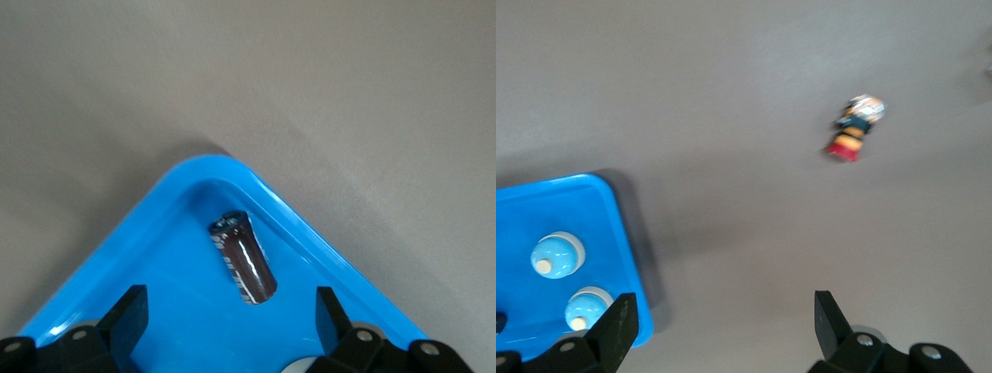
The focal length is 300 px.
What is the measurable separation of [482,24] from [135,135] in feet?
0.813

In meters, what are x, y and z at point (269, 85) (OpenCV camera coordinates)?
(0.013, -0.070, 0.201)

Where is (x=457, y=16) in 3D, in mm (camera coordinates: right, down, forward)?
(140, -117, 201)

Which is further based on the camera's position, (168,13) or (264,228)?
(264,228)

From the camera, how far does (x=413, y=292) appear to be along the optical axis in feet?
0.851

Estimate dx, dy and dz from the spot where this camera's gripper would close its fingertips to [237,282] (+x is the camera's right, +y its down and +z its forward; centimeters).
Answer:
(0.1, 0.3, 4.7)

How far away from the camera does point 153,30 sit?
18.5cm

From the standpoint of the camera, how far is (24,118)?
19.1cm

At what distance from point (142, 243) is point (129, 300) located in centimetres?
6.7

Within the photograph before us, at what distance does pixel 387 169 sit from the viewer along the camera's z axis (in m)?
0.226

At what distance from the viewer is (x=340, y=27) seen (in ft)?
0.641

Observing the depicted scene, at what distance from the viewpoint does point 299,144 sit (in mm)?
214

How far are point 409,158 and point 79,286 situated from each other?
0.246 meters

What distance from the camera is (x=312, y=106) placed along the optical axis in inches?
8.18

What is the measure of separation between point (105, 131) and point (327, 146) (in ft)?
0.505

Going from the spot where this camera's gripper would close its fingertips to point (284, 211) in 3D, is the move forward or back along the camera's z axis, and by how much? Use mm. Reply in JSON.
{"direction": "forward", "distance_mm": 29}

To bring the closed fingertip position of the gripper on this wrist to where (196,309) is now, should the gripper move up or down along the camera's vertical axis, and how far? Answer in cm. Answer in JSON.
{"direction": "down", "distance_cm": 3.3}

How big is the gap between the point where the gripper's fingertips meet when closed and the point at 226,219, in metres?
0.062

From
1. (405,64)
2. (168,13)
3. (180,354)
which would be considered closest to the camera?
(168,13)

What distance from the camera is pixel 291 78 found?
201 mm

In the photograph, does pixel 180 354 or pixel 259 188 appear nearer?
pixel 259 188

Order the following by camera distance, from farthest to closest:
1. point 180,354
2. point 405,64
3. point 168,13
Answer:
point 180,354
point 405,64
point 168,13

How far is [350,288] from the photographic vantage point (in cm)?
21.7

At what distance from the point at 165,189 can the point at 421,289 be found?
0.232 m

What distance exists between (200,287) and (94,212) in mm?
96

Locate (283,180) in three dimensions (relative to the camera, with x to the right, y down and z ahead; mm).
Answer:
(24, -7, 220)

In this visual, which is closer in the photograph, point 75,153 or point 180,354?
point 75,153
